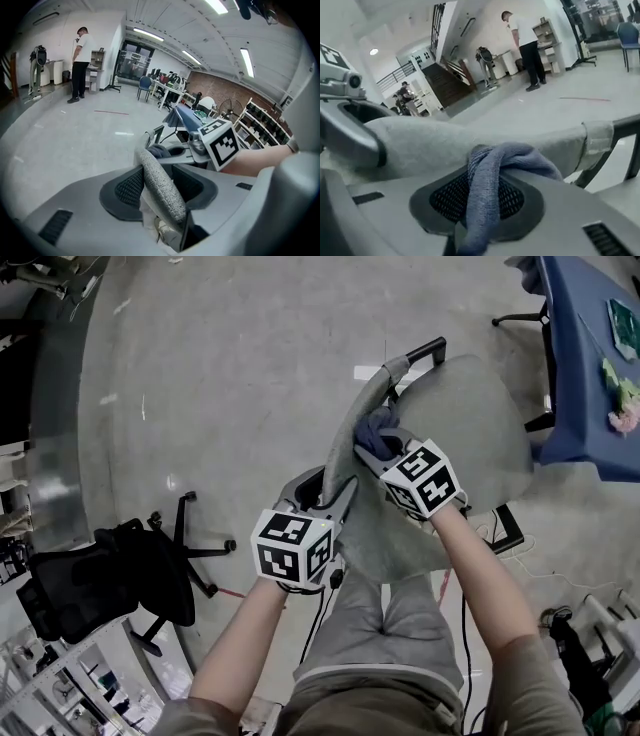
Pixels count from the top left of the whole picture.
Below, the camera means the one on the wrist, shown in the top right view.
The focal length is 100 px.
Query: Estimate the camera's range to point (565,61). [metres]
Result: 1.694 m
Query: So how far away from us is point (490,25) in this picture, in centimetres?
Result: 245.7 cm
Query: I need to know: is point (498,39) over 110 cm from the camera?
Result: yes
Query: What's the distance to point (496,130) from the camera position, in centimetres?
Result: 143.7 cm
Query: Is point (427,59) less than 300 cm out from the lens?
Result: no
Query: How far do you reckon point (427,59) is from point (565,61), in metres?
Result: 9.534 m
